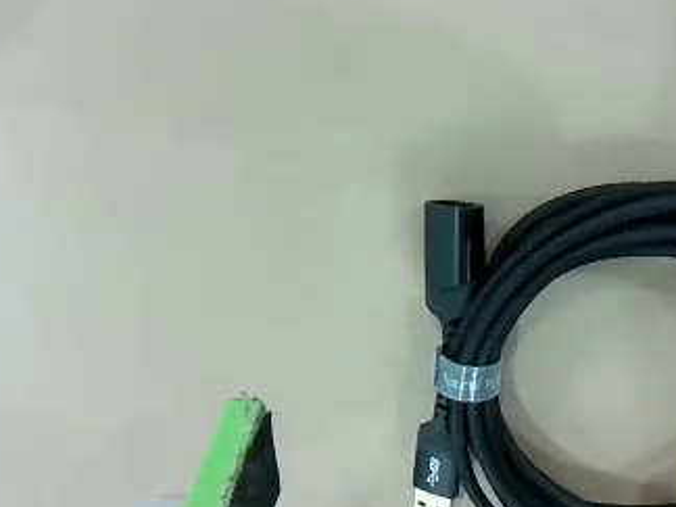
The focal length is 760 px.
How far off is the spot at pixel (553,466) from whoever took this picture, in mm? Roughly 219 millimetres
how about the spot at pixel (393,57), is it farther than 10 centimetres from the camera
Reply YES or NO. YES
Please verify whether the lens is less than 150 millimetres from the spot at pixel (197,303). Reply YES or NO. NO
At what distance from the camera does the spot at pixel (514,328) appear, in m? Roughly 0.212 metres
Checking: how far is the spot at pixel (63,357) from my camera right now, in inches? Roughly 10.8 inches
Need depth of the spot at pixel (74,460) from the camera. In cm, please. Roughly 28.5 centimetres
